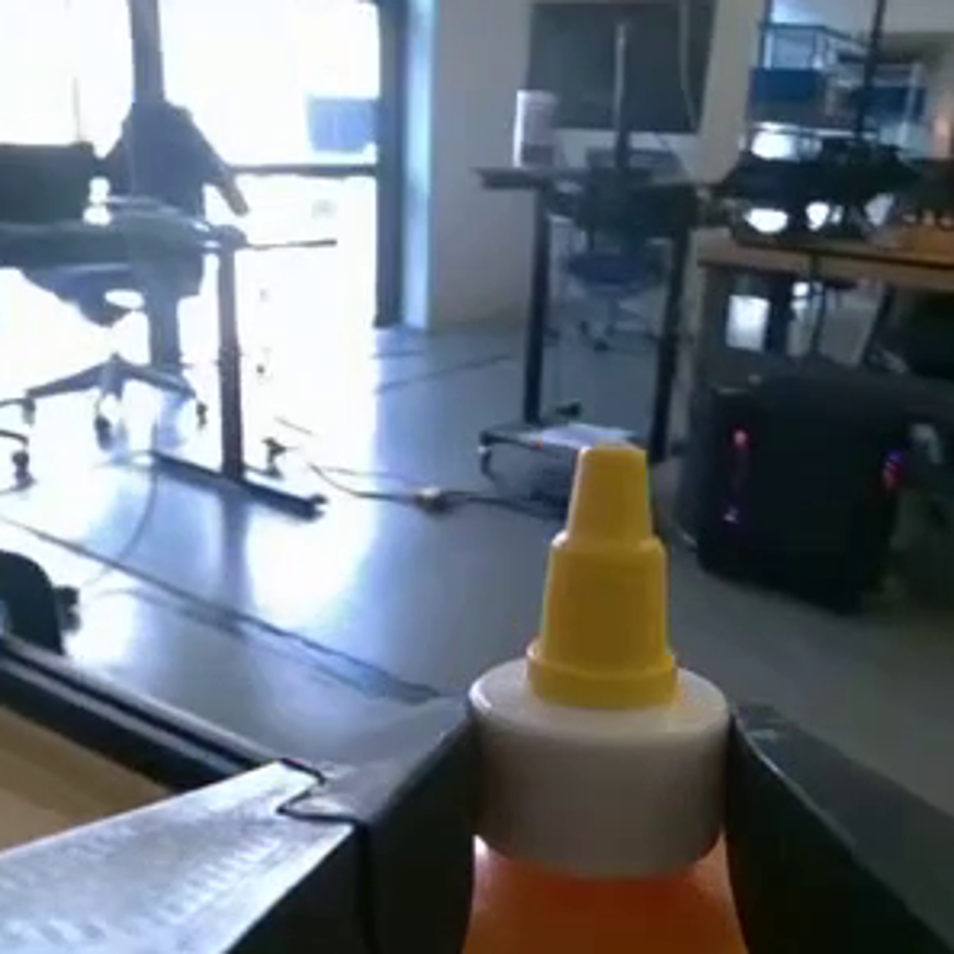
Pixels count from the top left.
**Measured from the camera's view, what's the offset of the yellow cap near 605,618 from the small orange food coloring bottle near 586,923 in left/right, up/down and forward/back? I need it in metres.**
right: 0.002, up: 0.028 and forward: 0.002

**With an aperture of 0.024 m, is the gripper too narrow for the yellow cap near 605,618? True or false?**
False

